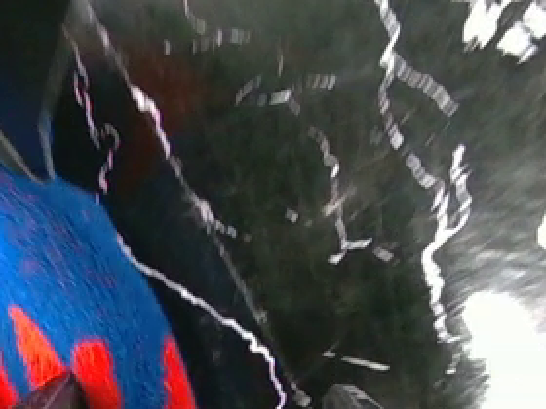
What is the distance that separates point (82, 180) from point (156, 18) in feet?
0.145

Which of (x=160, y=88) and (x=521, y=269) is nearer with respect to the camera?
(x=521, y=269)

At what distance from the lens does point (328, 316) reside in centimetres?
17.6

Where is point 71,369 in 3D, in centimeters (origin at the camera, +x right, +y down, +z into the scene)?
(-4.1, 3.3, 14.9)

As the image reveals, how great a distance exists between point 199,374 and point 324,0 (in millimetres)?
94

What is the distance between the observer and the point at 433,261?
175 mm

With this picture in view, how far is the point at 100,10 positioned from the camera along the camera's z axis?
198mm

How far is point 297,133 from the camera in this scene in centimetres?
18.5

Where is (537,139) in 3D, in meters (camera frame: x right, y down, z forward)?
(0.058, -0.014, 0.176)

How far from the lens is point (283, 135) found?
7.28 inches

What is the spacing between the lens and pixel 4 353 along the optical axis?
158 mm

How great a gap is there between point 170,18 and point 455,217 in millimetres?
84

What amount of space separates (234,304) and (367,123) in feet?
0.171

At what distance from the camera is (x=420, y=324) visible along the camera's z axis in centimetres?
17.3

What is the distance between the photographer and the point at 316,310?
0.177m

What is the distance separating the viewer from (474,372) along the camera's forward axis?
16.9 cm

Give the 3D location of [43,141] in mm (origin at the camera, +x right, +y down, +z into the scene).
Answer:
(-38, -10, 124)

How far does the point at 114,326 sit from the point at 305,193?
0.057m
